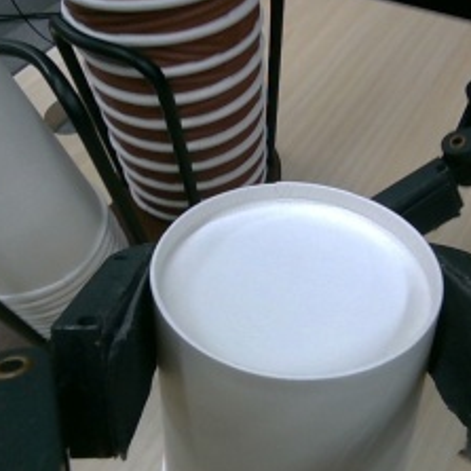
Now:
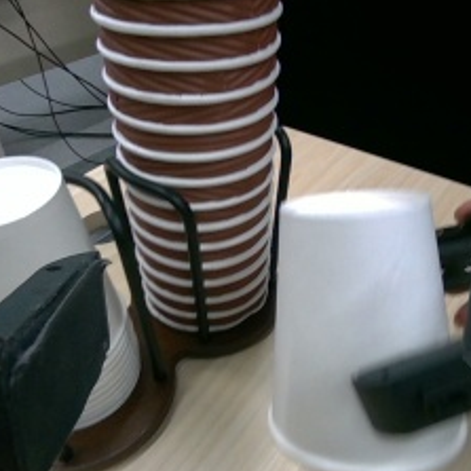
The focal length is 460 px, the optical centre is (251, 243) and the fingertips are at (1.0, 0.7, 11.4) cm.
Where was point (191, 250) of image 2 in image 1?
[171, 127]
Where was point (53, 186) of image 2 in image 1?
out of view
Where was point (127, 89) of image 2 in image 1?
out of view
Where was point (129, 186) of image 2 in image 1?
[86, 55]
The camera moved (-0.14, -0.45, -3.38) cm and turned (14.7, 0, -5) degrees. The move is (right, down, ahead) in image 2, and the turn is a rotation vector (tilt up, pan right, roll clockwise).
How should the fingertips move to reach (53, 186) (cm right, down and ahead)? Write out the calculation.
In image 1: out of view, so can't triangulate
Depth ≈ 19.1 cm
Right of the camera = (x − centre x) × depth / focal length = (53 − 251) × 19.1 / 460 = -8.2 cm
Down from the camera = (y − centre y) × depth / focal length = (186 − 243) × 19.1 / 460 = -2.4 cm
From the fingertips = (right, down, depth) − fingertips = (-8.2, -2.4, 19.1) − (1.0, 0.7, 11.4) = (-9.2, -3.1, 7.7) cm
Between the fingers? no
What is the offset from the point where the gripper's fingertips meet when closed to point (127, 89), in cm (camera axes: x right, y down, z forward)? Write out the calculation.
In image 1: out of view, so can't triangulate
Depth ≈ 20.5 cm
Right of the camera = (x − centre x) × depth / focal length = (127 − 251) × 20.5 / 460 = -5.5 cm
Down from the camera = (y − centre y) × depth / focal length = (89 − 243) × 20.5 / 460 = -6.9 cm
From the fingertips = (right, down, depth) − fingertips = (-5.5, -6.9, 20.5) − (1.0, 0.7, 11.4) = (-6.5, -7.6, 9.1) cm
Between the fingers? no
